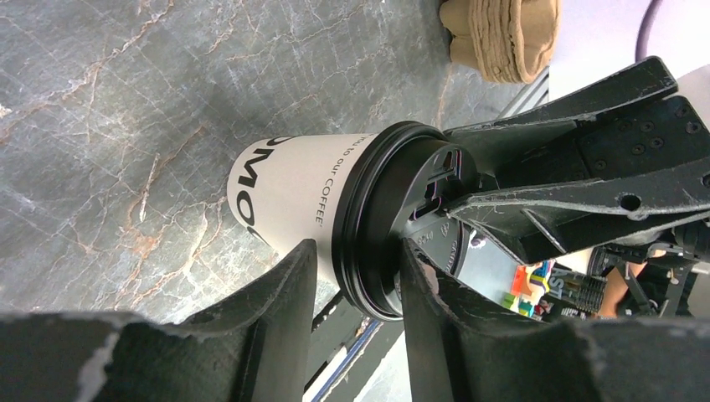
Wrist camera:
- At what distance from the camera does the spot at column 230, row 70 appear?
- 20 centimetres
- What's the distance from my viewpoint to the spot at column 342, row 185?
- 14 centimetres
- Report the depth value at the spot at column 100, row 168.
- 16 centimetres
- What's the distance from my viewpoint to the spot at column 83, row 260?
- 16 centimetres
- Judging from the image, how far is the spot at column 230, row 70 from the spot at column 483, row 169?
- 15 centimetres
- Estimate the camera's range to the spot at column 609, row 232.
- 18 centimetres
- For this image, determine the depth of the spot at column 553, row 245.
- 20 centimetres
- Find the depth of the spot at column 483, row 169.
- 21 centimetres
